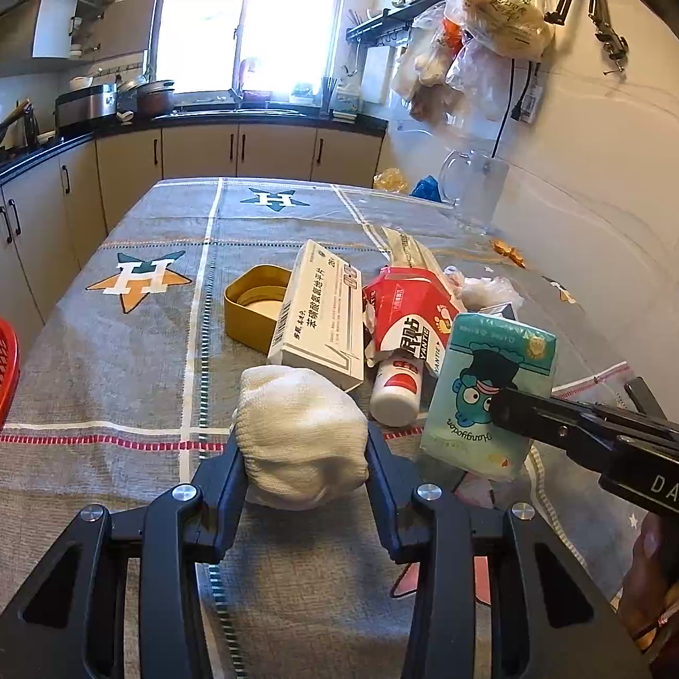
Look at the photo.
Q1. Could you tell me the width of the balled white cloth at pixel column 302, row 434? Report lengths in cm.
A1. The balled white cloth at pixel column 302, row 434: about 4.2 centimeters.

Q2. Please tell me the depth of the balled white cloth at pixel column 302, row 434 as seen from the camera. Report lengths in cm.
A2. About 9.6 centimeters.

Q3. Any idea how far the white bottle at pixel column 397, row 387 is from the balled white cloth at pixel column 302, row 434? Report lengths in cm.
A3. Somewhere around 9.7 centimeters.

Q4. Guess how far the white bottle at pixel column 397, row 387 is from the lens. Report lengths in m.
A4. Close to 0.177 meters.

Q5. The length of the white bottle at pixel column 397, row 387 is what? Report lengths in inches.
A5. Around 1.7 inches, longest side.

